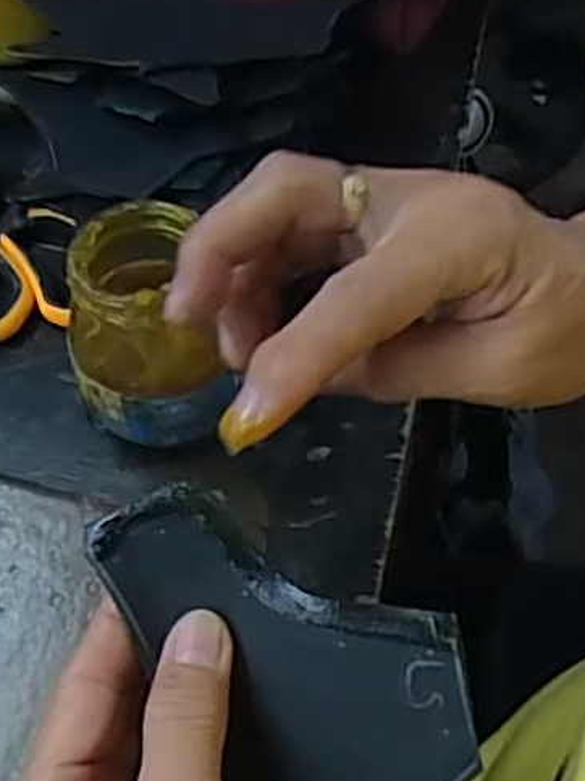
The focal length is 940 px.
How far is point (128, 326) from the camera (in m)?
0.340
